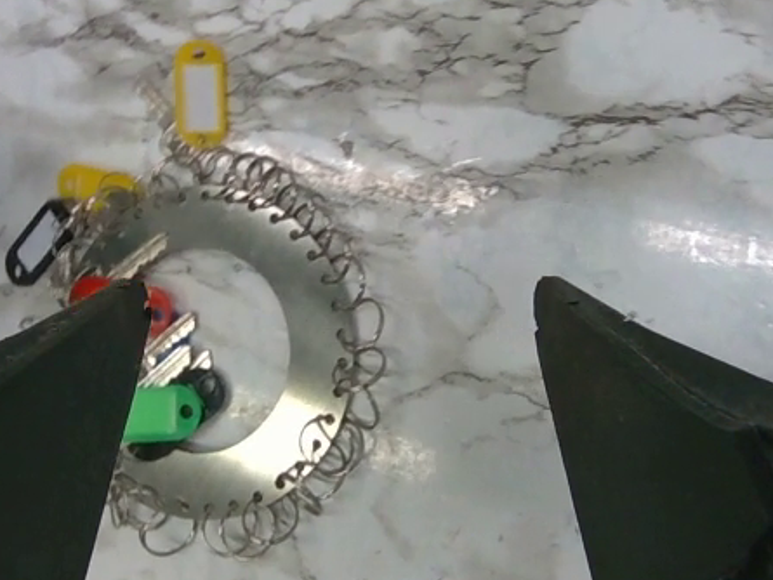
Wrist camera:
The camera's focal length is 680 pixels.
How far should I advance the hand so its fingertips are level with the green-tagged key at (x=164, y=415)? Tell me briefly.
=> About 0.036 m, forward only.
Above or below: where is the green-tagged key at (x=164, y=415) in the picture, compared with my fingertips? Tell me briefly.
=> In the picture, the green-tagged key at (x=164, y=415) is below the fingertips.
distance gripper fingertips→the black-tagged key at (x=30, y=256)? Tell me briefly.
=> 0.236 m, roughly.
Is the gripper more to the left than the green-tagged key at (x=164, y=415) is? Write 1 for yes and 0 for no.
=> 0
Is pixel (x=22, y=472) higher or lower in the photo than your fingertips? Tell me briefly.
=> Pixel (x=22, y=472) is lower in the photo.
